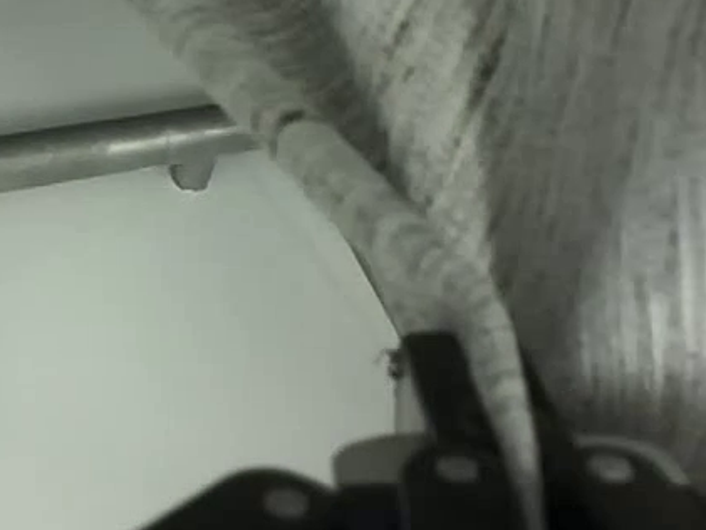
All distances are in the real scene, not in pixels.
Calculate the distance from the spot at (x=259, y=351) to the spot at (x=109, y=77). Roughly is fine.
29 cm.

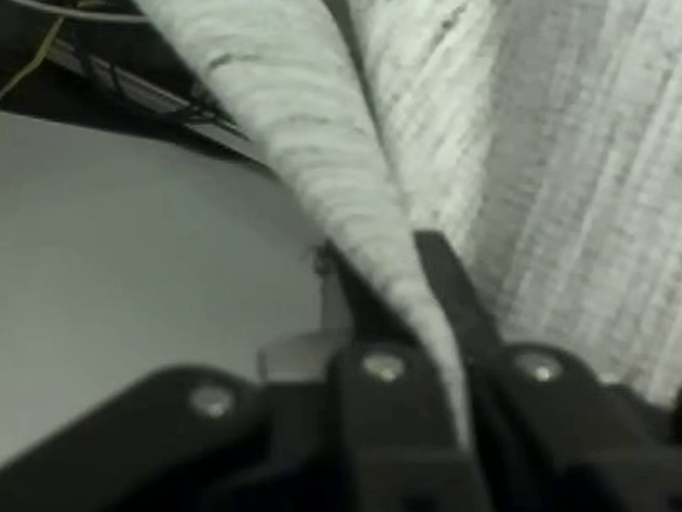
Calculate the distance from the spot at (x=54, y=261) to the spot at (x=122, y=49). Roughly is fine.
36 cm.

